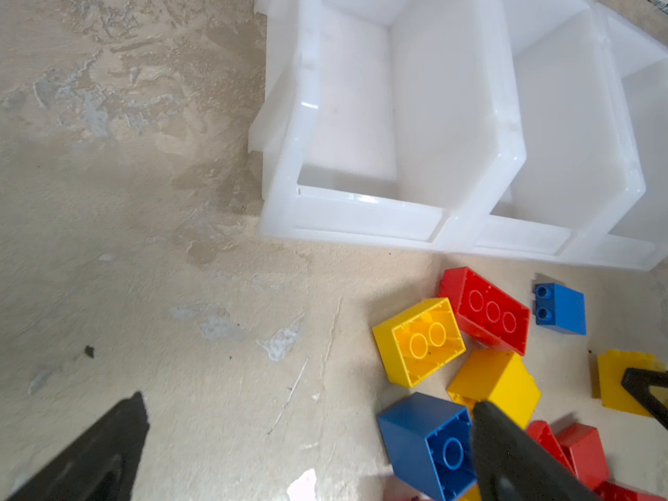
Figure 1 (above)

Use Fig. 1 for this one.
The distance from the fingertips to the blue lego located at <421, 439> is 10.7cm.
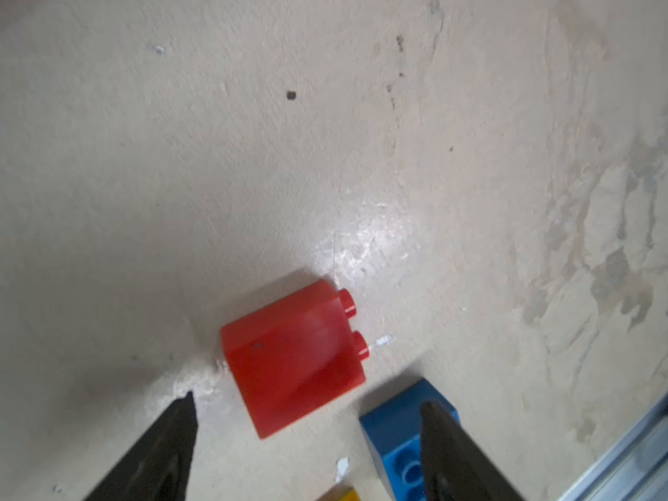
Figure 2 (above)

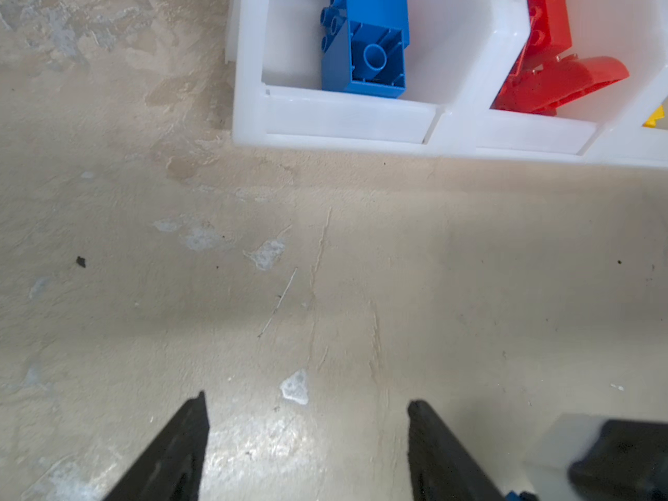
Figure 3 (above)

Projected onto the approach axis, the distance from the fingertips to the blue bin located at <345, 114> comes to 11.2cm.
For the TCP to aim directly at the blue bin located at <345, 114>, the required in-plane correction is 2.0cm right and 5.6cm up.
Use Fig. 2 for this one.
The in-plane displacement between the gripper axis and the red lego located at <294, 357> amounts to 0.4cm left and 0.7cm up.
